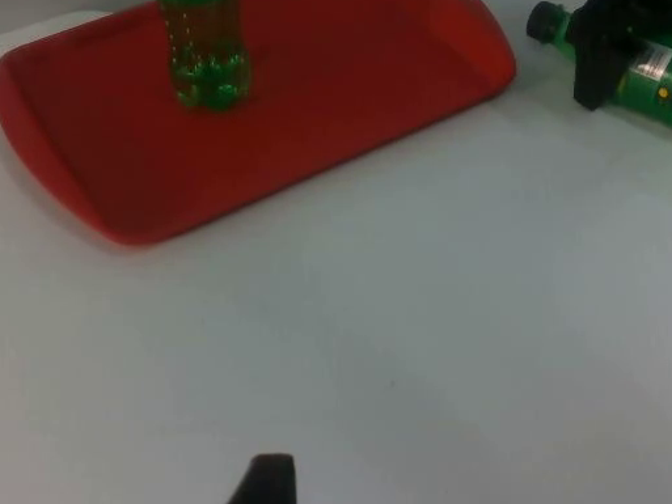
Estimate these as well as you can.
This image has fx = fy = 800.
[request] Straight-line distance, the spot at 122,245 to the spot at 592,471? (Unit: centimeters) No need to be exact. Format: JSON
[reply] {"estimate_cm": 32}
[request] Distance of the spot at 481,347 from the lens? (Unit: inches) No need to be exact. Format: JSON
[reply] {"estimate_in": 19}
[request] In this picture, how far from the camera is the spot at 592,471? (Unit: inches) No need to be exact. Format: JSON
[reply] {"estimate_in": 17}
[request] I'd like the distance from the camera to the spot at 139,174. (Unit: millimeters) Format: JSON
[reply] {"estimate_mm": 568}
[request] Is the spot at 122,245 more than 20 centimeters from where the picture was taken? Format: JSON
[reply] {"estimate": true}
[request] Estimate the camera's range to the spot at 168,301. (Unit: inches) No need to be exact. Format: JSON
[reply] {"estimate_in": 20}
